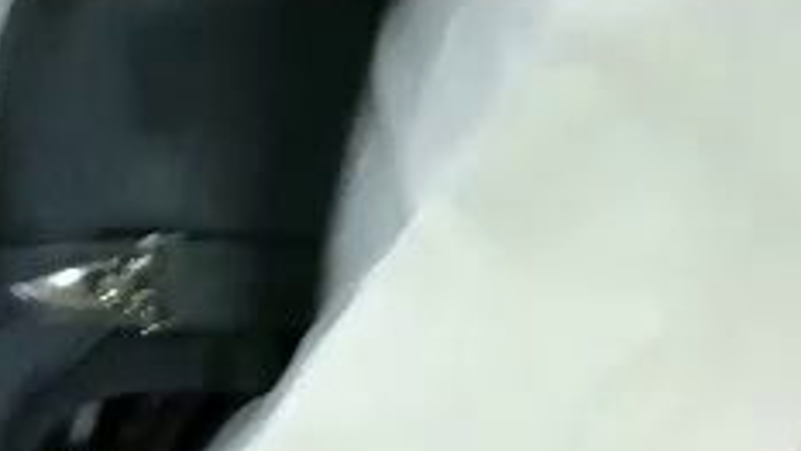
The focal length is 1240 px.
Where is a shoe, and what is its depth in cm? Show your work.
Position in the image: (118, 287)
Opposite edges: (3, 39), (341, 166)
Span in the image = √((341 − 3)² + (166 − 39)²) = 361 px
True span ≈ 9.3 cm
Depth = focal length × true span / span in the image = 1240 × 9.3 / 361 = 31.9 cm
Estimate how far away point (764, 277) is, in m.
0.344
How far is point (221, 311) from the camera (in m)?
0.309
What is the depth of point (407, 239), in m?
0.282
